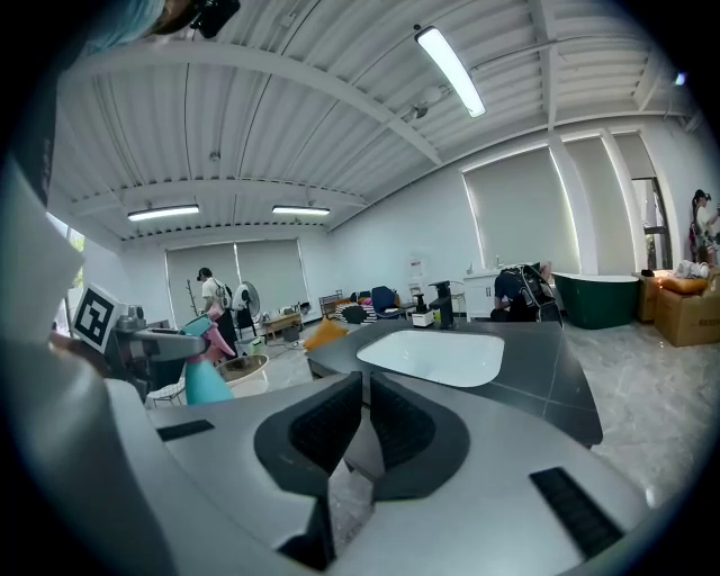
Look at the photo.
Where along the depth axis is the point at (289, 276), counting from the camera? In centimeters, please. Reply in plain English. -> The distance between the lens and the point at (289, 276) is 459.0 centimeters.
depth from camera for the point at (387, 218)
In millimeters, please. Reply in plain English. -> Relative to the camera, the point at (387, 218) sits at a depth of 3715 millimeters.
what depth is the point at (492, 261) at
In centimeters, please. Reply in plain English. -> The point at (492, 261) is at a depth of 244.0 centimeters.
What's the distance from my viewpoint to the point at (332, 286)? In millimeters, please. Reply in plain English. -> The distance from the camera to the point at (332, 286) is 5302 millimeters.
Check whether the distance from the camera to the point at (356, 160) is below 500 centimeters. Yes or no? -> Yes.
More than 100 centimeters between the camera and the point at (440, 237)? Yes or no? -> Yes.
